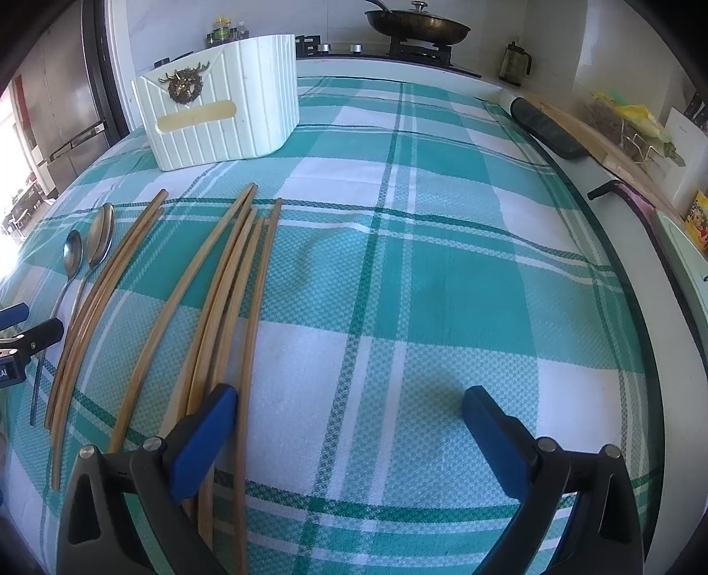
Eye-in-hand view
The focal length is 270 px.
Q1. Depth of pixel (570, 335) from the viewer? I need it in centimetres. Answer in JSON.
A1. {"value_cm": 12.5}

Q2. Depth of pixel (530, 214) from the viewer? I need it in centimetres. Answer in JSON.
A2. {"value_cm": 18.8}

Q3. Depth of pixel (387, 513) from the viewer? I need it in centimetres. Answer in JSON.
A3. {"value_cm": 8.4}

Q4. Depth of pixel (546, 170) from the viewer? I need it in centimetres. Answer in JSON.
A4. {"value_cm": 24.0}

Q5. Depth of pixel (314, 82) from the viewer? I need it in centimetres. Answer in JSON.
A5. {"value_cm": 43.2}

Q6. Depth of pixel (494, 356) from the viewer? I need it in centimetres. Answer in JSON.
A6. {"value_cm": 12.1}

